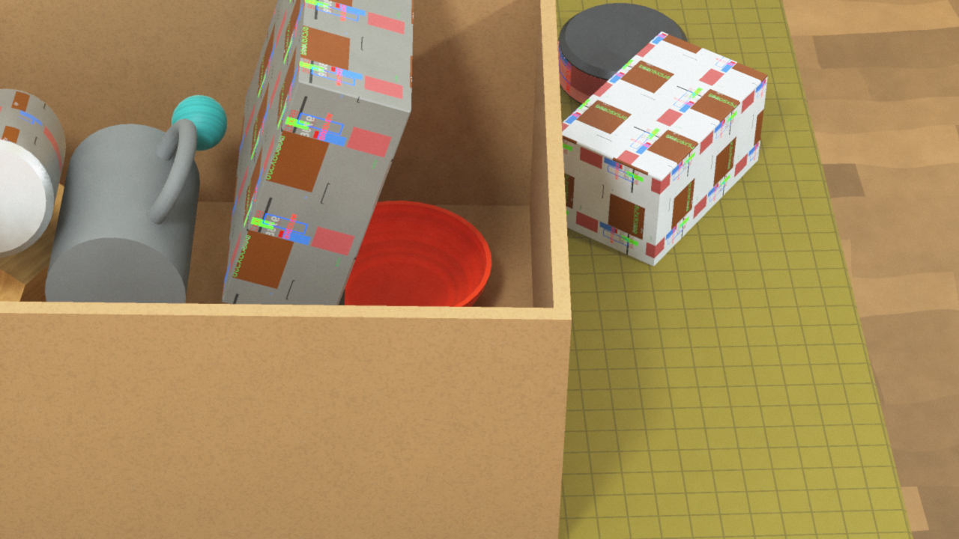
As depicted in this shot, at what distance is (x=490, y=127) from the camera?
167.3 cm

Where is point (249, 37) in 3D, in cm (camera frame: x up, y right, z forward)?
(13.8, -13.6, 162.7)

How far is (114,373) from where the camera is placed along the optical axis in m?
1.406

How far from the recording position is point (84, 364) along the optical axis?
4.600ft

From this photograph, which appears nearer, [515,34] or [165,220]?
[165,220]

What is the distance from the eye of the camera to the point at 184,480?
145.8 centimetres

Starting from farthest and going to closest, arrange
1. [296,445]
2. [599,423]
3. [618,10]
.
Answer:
1. [618,10]
2. [599,423]
3. [296,445]

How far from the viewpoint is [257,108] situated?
154.6 cm

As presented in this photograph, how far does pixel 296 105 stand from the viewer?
1.391 meters

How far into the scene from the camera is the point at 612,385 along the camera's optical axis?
5.238ft

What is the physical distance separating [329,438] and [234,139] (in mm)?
301

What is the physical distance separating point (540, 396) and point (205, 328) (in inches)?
6.96

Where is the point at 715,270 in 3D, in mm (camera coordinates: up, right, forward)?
(-1, 144, 1676)

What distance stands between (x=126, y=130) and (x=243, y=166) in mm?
70

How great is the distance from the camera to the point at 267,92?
1.513 metres

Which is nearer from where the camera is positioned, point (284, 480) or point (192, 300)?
point (284, 480)

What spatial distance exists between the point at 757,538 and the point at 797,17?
4.904 feet
